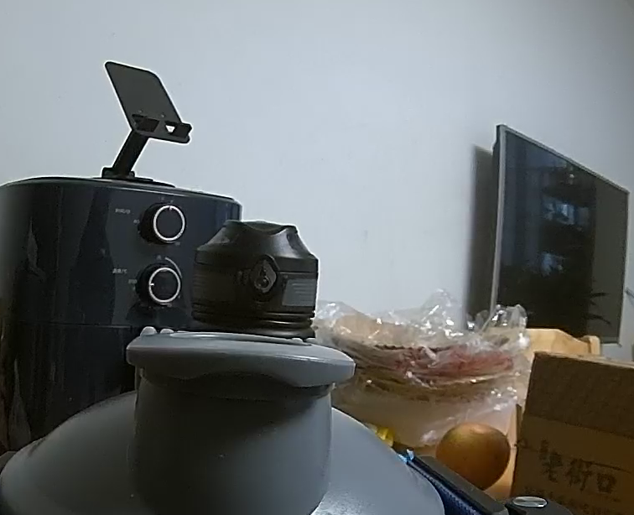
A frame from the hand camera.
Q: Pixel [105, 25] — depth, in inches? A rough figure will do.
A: approx. 39 in
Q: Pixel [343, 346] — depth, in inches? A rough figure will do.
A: approx. 29 in
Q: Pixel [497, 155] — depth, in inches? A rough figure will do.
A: approx. 64 in
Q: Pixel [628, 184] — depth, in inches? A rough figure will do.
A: approx. 97 in
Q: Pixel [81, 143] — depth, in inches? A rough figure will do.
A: approx. 38 in
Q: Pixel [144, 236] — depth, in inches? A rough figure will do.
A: approx. 22 in
